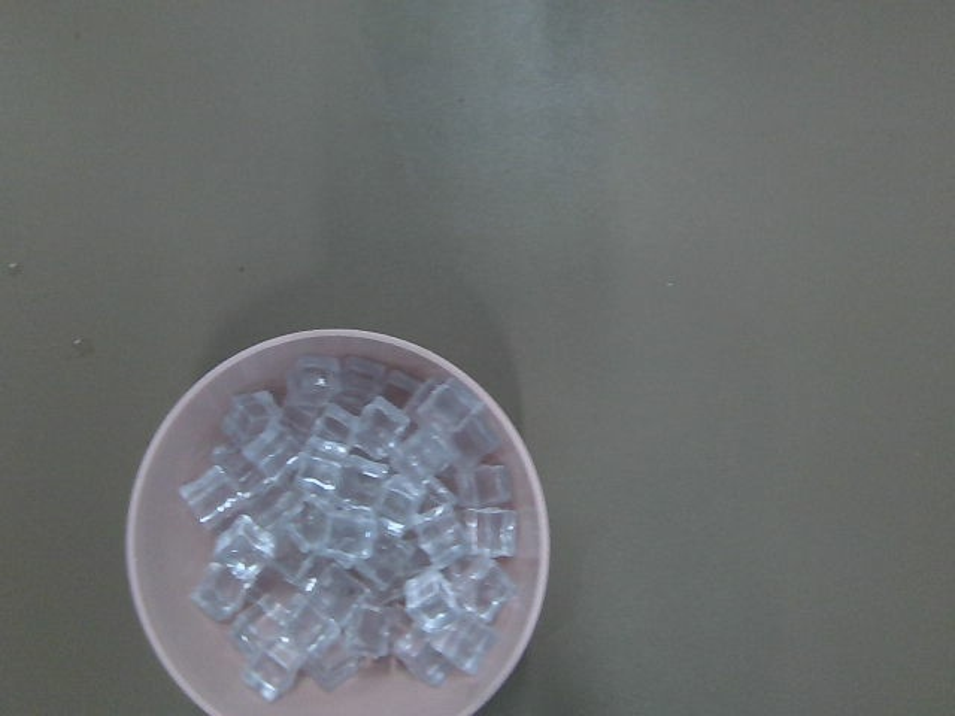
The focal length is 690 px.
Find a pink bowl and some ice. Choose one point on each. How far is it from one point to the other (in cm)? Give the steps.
Pink bowl: pixel (167, 548), depth ~ 35.0 cm
Ice: pixel (379, 425), depth ~ 36.2 cm
Gap in the image plane ~ 12.2 cm
Depth gap = 36.2 - 35.0 = 1.2 cm
Distance = sqrt(gap in the image plane**2 + depth gap**2) = sqrt(12.2**2 + 1.2**2) = 12.3 cm
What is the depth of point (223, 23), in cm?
44.1
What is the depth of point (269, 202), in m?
0.433
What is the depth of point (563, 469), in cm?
41.4
